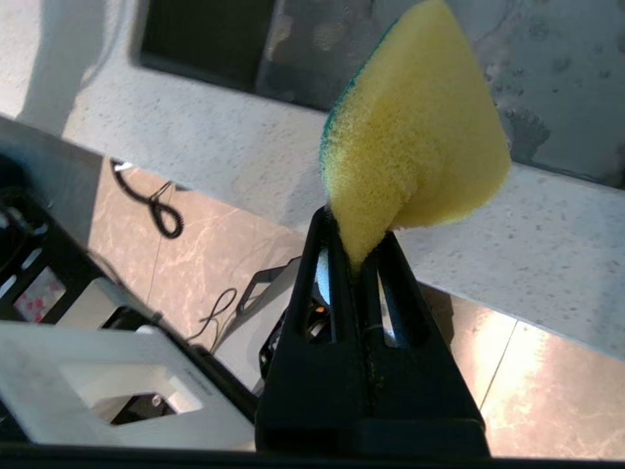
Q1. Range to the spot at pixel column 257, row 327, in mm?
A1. 1128 millimetres

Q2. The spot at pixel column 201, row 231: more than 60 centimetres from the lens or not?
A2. yes

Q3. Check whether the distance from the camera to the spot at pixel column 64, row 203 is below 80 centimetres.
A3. no

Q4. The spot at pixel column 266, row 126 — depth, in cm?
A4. 36.7 centimetres

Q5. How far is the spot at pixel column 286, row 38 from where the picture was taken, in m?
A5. 0.583 metres

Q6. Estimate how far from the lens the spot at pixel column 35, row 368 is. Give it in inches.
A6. 10.1 inches

